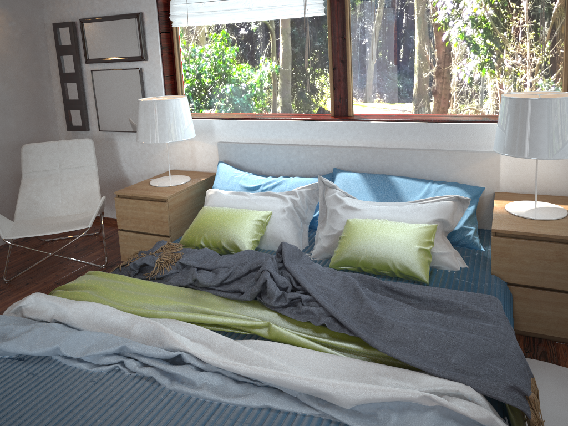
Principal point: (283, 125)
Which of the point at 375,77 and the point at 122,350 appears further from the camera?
the point at 375,77

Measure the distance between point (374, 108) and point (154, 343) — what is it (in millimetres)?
1975

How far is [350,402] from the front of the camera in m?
1.39

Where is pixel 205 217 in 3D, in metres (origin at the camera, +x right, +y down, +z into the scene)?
(-0.44, 0.52, 2.73)

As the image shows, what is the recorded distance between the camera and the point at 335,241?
2480 millimetres

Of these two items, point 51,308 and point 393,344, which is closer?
point 393,344

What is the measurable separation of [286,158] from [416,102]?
93 cm

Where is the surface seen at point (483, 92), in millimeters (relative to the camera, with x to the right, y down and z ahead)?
(1185, -194, 2868)

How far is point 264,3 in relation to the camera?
3.30 m

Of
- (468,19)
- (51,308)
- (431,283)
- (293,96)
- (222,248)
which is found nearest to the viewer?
(51,308)

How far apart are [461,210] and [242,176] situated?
1.39 metres

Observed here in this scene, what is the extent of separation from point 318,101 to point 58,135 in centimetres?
240

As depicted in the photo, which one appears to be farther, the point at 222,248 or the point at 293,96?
the point at 293,96

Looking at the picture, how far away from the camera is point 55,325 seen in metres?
1.86

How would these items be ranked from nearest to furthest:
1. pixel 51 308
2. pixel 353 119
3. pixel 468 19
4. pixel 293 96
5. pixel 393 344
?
1. pixel 393 344
2. pixel 51 308
3. pixel 468 19
4. pixel 353 119
5. pixel 293 96

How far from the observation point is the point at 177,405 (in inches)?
59.6

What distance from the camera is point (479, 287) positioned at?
2.13 metres

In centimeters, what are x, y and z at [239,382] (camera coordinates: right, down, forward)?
(-15, 85, 159)

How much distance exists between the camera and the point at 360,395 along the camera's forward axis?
138 centimetres

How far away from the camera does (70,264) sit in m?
3.33

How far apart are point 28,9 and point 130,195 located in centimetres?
194

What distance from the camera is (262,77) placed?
346 centimetres

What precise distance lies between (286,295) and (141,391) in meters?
0.59
